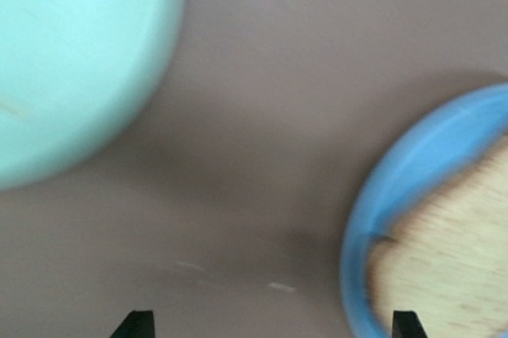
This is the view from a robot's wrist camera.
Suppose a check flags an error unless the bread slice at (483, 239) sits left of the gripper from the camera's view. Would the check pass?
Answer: no
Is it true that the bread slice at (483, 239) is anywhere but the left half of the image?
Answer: yes
